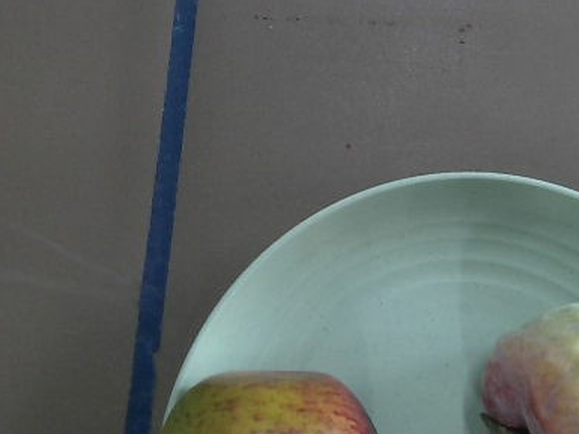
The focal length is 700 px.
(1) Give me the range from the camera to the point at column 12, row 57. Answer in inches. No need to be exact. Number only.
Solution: 12
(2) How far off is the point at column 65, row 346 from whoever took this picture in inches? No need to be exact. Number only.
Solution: 12
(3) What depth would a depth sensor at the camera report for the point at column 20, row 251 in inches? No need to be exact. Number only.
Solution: 12
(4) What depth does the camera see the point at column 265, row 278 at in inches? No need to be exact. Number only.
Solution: 10
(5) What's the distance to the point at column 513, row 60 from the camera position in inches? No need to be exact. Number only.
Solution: 12
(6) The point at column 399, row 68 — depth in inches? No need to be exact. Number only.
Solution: 12
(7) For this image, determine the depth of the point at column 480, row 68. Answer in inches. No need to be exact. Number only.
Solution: 12
